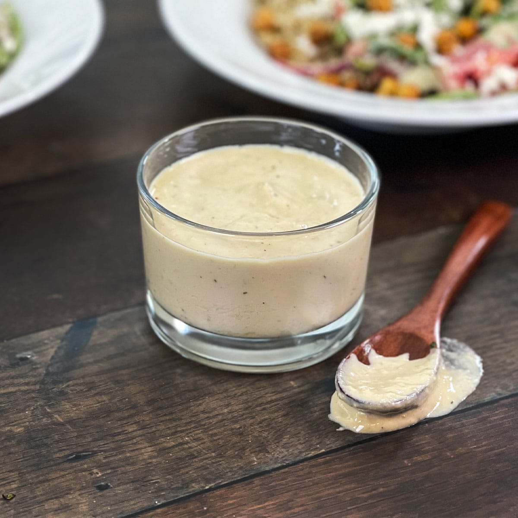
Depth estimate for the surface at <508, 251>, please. About 43.2 centimetres.
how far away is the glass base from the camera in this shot About 35.8 centimetres.
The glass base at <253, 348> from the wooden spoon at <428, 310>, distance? About 6.8 centimetres.
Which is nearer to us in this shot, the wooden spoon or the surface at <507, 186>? The wooden spoon.
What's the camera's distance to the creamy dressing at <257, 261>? About 33.8 centimetres.
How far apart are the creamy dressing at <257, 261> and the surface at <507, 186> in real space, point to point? About 18.2 centimetres.
